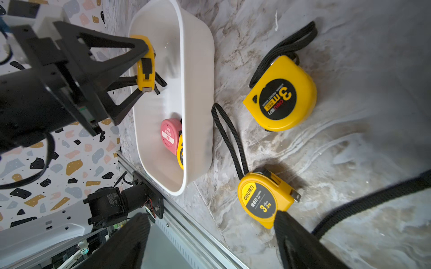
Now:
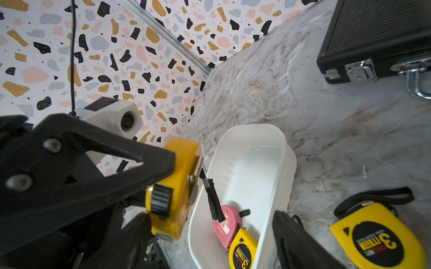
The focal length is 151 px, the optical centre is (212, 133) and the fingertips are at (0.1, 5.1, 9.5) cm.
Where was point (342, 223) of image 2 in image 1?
[252, 92]
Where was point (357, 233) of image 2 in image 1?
[263, 98]
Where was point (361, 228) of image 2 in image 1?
[266, 90]
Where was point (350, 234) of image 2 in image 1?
[258, 100]
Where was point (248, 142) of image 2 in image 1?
[165, 37]
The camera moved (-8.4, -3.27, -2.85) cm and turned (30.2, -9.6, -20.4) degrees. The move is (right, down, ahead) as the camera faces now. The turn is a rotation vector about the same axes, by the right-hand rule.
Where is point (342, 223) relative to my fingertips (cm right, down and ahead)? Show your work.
In image 1: (252, 92)
Lens distortion: small
With the camera's turn undone = (252, 92) rotated by (-30.2, 9.6, 20.4) degrees = (280, 195)
Shift in x = 280 - 342 = -62 px
Pixels from centre = 280 - 212 = 68 px
Depth = (focal length * move right - pixels from centre * move ahead) / shift = (151 * (-8.4) - 68 * (-2.85)) / (-62) = (-1268.4 - (-193.8)) / (-62) = -1074.6 / (-62) = 17.3 cm
Right of the camera: about 15.0 cm
Down from the camera: about 9.6 cm
From the fingertips = (right, down, depth) - fingertips = (15.0, 9.6, 17.3) - (0.1, 5.1, 9.5) = (14.9, 4.5, 7.8) cm
Would the fingertips close on that exact spot? no
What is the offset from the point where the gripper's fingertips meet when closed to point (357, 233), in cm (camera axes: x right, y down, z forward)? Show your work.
In image 1: (263, 98)
Lens distortion: small
With the camera's turn undone = (263, 98) rotated by (-30.2, 9.6, 20.4) degrees = (292, 207)
Shift in x = 292 - 357 = -65 px
Pixels from centre = 292 - 212 = 80 px
Depth = (focal length * move right - pixels from centre * move ahead) / shift = (151 * (-8.4) - 80 * (-2.85)) / (-65) = (-1268.4 - (-228)) / (-65) = -1040.4 / (-65) = 16.0 cm
Right of the camera: about 15.4 cm
Down from the camera: about 9.9 cm
From the fingertips = (right, down, depth) - fingertips = (15.4, 9.9, 16.0) - (0.1, 5.1, 9.5) = (15.3, 4.8, 6.5) cm
Would the fingertips close on that exact spot? no
